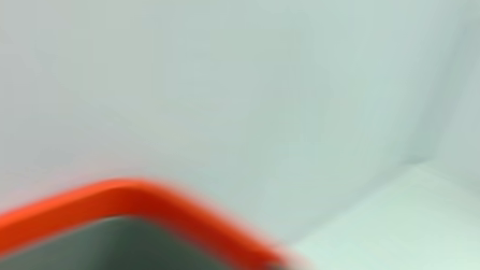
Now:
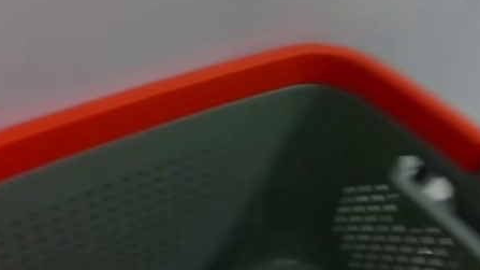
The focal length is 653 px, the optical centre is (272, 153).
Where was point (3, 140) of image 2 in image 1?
out of view
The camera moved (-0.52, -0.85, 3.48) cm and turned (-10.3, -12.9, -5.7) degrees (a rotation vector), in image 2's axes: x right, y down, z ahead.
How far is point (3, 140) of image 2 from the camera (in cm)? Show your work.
In image 1: out of view, so can't triangulate
Estimated depth ≈ 29.3 cm
